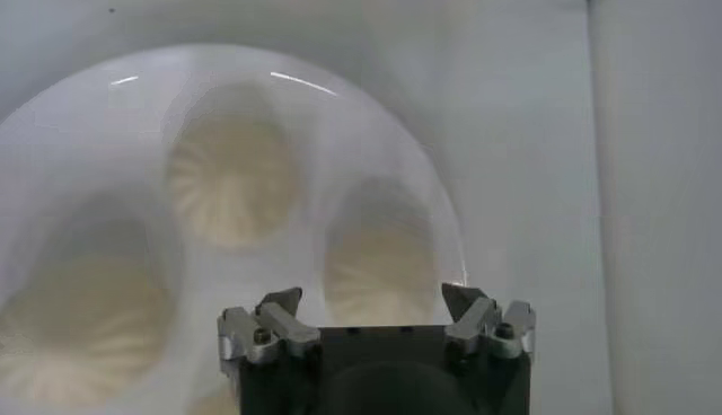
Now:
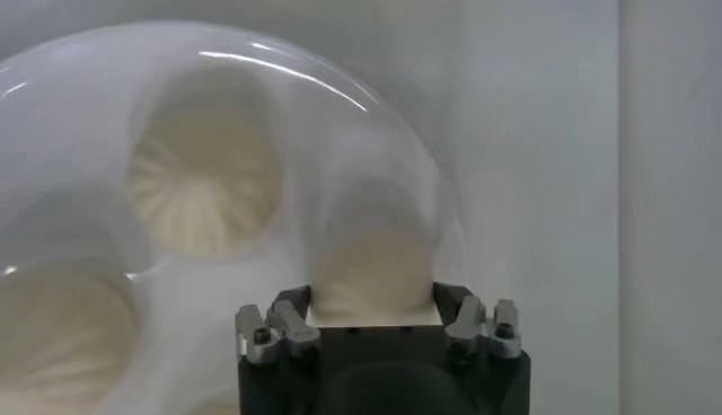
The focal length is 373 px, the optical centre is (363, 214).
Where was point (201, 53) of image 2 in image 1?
[226, 69]
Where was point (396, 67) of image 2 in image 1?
[394, 79]
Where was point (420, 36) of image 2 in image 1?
[413, 52]
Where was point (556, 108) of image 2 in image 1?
[537, 112]
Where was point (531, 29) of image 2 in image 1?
[511, 44]
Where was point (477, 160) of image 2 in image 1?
[468, 160]
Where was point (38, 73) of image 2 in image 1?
[91, 90]
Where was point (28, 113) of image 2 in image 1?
[81, 123]
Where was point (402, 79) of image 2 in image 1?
[399, 89]
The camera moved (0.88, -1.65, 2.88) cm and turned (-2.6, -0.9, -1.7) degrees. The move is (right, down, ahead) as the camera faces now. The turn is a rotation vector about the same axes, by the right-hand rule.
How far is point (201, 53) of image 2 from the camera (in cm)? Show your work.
Same point in image 1: (226, 69)
Lens distortion: small
Corrected for the turn = (226, 69) rotated by (2.6, 0.9, 1.7) degrees = (235, 46)
Disparity in x = 235 - 201 = 34 px
Pixels from centre = 235 - 363 = -128 px
Depth = (focal length * move right - pixels from centre * move ahead) / disparity = (373 * 0.88 - (-128) * 2.88) / 34 = (328.24 - (-368.64)) / 34 = 696.88 / 34 = 20.5 cm
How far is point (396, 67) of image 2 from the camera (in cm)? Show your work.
Same point in image 1: (394, 79)
Lens distortion: small
Corrected for the turn = (394, 79) rotated by (2.6, 0.9, 1.7) degrees = (405, 60)
Disparity in x = 405 - 396 = 9 px, too small to triangulate
Estimated depth ~ 25.7 cm
